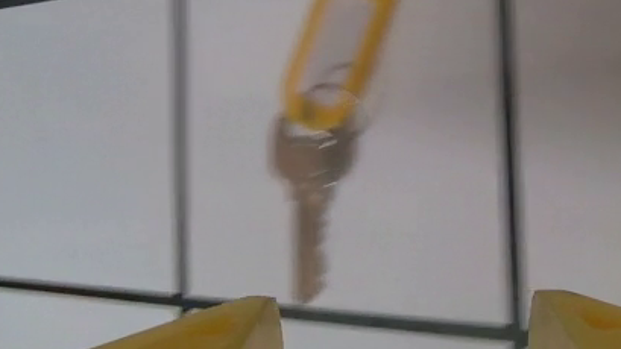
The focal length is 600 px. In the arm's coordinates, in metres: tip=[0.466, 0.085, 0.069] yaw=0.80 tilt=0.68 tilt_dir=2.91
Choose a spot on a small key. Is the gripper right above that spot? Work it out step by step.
Small key: pixel (312, 164)
Spot straight below the gripper: (489, 269)
Gap right in the image ≈ -0.048 m
Gap up in the image ≈ 0.025 m
Image right, in the arm's axes = (cos(yaw), sin(yaw)) = (cos(0.80), sin(0.80)) = (0.697, 0.717)
Image up, in the arm's axes = (-sin(yaw), cos(yaw)) = (-0.717, 0.697)
Move = gap right × image right + gap up × image up = -0.048 × (0.697, 0.717) + 0.025 × (-0.717, 0.697) = (-0.051, -0.017) m
New position = tip + move = (0.466, 0.085) + (-0.051, -0.017) = (0.415, 0.068) m
Length of the move = √((-0.051)² + (-0.017)²) = 0.054 m
Lined up (within 0.02 m)? 0.054 ≥ 0.02, so no
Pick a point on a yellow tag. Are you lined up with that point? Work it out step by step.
Yellow tag: pixel (339, 44)
Spot straight below the gripper: (489, 269)
Gap right in the image ≈ -0.039 m
Gap up in the image ≈ 0.057 m
Image right, in the arm's axes = (cos(yaw), sin(yaw)) = (cos(0.80), sin(0.80)) = (0.697, 0.717)
Image up, in the arm's axes = (-sin(yaw), cos(yaw)) = (-0.717, 0.697)
Move = gap right × image right + gap up × image up = -0.039 × (0.697, 0.717) + 0.057 × (-0.717, 0.697) = (-0.068, 0.012) m
New position = tip + move = (0.466, 0.085) + (-0.068, 0.012) = (0.398, 0.097) m
Length of the move = √((-0.068)² + 0.012²) = 0.069 m
Lined up (within 0.02 m)? 0.069 ≥ 0.02, so no
